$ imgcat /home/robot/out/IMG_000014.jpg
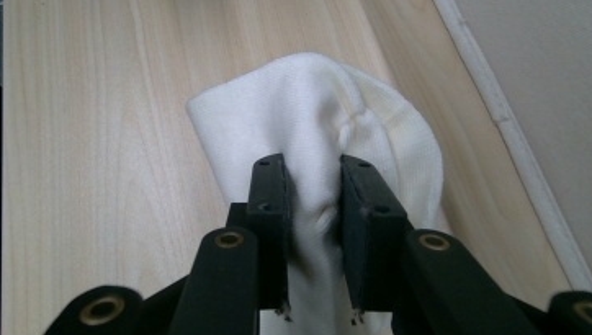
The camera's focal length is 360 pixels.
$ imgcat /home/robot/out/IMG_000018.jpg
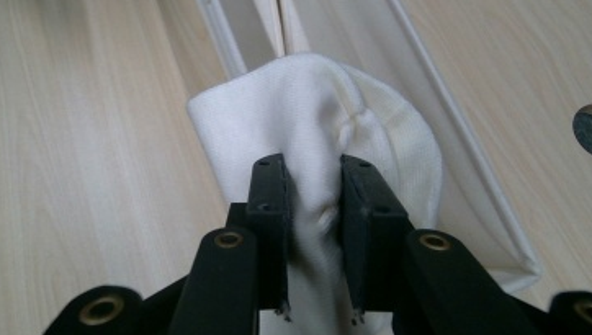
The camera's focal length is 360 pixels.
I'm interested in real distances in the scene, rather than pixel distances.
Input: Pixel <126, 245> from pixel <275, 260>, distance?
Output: approximately 22.7 centimeters
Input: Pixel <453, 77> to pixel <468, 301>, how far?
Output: approximately 29.4 centimeters
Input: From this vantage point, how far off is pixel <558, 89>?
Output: approximately 31.3 centimeters
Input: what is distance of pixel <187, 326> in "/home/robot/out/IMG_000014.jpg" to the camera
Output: approximately 4.9 centimeters
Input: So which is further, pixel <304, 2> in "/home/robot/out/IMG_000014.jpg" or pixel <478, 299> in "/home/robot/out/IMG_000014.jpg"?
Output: pixel <304, 2> in "/home/robot/out/IMG_000014.jpg"
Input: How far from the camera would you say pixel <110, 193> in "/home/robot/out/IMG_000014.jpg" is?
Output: approximately 16.9 centimeters
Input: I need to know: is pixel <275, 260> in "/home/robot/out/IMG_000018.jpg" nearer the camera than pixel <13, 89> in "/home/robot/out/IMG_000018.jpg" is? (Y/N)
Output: Y
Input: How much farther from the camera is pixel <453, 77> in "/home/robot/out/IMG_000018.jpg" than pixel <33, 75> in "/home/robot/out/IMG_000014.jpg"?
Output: 12.1 centimeters
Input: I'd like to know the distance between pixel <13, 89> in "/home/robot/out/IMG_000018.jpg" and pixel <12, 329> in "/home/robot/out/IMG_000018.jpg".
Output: approximately 19.3 centimeters
